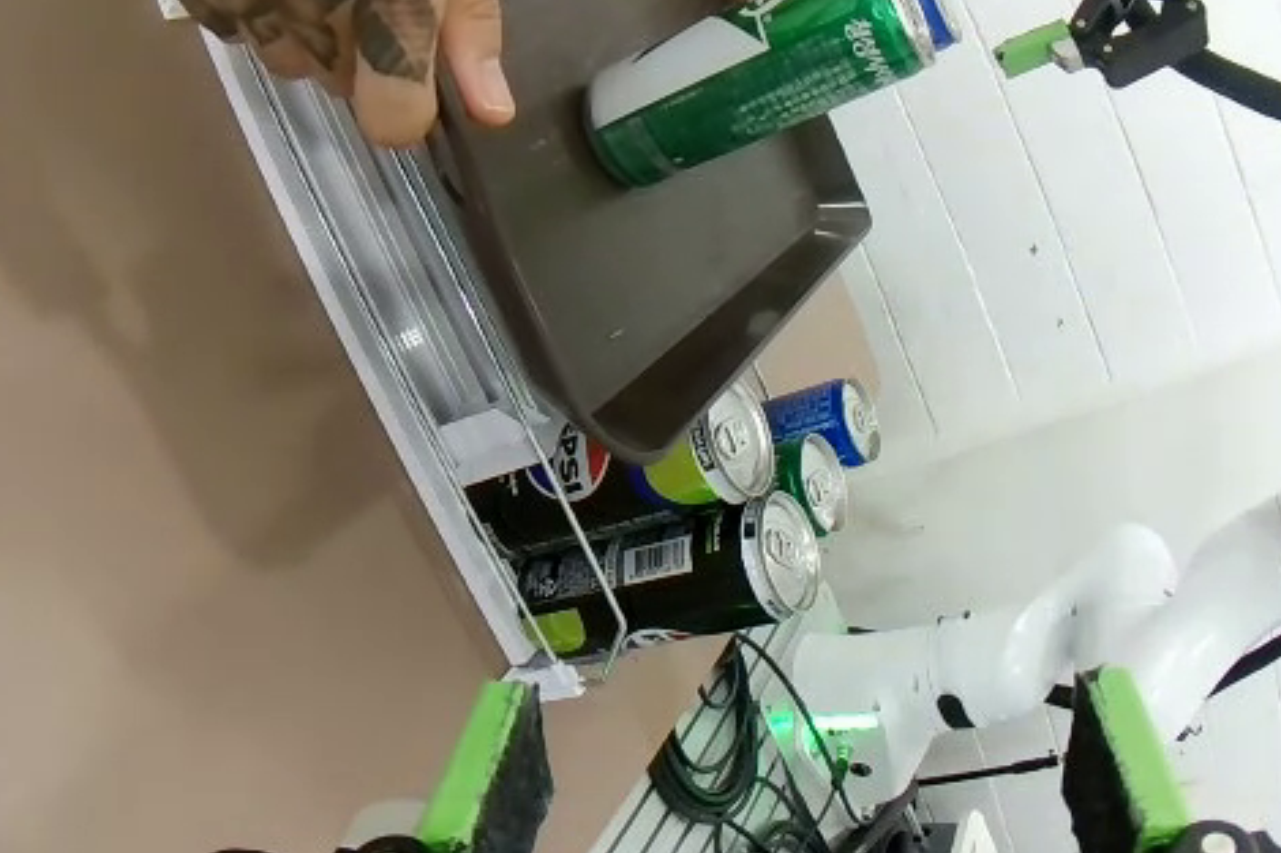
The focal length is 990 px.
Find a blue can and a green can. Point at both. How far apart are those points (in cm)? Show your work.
Blue can: pixel (835, 407), depth ≈ 52.9 cm
Green can: pixel (810, 472), depth ≈ 46.8 cm
Offset across the image ≈ 3.8 cm
Depth offset = 52.9 - 46.8 = 6.1 cm
Straight-line distance = √(offset across the image² + depth offset²) = √(3.8² + 6.1²) = 7.2 cm
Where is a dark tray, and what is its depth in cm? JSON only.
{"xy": [641, 298], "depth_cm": 40.2}
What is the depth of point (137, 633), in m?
0.307
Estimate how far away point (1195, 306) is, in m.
1.713
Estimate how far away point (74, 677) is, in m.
0.282
